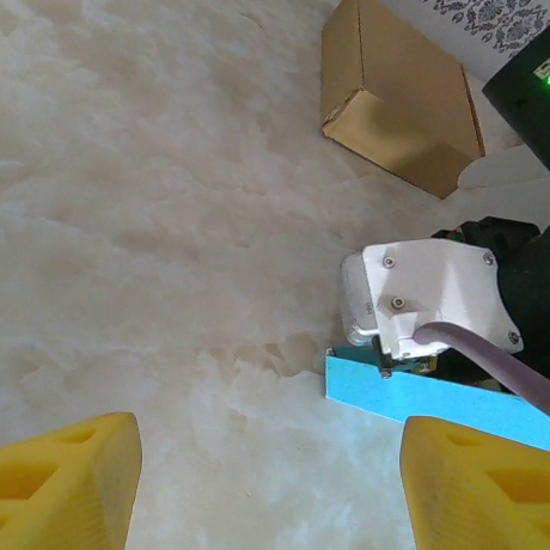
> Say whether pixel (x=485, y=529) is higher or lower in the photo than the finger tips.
Lower.
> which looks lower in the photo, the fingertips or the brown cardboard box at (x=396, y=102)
The fingertips.
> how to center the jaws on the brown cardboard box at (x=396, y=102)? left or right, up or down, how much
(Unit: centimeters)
10.2 cm right, 2.5 cm up.
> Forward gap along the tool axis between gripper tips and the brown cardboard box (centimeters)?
33.5 cm.
